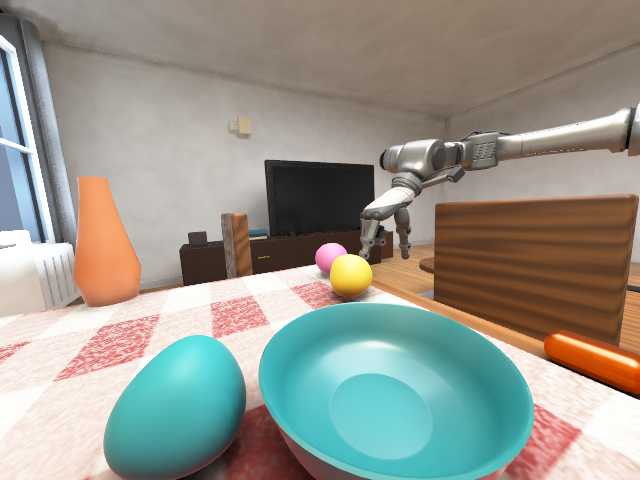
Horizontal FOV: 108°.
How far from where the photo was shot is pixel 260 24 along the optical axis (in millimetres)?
2263

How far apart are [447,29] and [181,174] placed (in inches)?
136.39

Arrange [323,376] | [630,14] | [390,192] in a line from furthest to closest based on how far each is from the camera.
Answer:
1. [630,14]
2. [390,192]
3. [323,376]

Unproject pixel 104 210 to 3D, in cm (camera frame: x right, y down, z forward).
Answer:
(-35.3, -4.8, 37.9)

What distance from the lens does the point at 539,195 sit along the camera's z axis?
12.408 feet

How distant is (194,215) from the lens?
3081 mm

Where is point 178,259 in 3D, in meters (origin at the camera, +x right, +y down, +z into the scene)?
(-1.867, 0.257, 3.049)

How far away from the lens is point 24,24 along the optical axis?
1.942 metres

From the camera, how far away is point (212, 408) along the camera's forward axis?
0.118 meters

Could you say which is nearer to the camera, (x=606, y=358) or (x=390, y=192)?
(x=606, y=358)

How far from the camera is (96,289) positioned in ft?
1.210

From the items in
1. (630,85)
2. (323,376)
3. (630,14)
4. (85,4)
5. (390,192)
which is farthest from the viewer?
(630,85)

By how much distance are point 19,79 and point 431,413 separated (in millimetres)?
3508

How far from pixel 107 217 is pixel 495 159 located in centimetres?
91.3

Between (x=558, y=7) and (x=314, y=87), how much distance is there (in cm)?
270.0

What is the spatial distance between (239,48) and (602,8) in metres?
3.692

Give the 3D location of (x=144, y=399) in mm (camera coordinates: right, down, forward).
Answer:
(-85, 77, 112)

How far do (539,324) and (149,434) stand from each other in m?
0.751

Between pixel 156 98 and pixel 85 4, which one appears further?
pixel 156 98

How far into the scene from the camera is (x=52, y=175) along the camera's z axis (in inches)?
82.95

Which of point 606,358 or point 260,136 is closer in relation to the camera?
point 606,358

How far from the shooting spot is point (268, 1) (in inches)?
79.47

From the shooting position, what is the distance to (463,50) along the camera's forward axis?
9.198 ft
